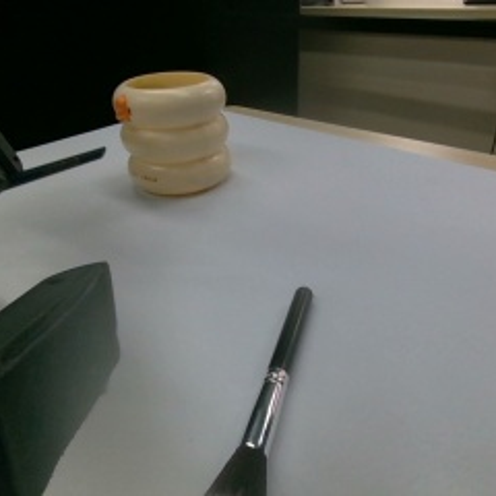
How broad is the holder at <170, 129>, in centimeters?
9.6

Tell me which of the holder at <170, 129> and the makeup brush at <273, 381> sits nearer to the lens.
makeup brush

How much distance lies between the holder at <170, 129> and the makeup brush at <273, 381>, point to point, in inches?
10.3

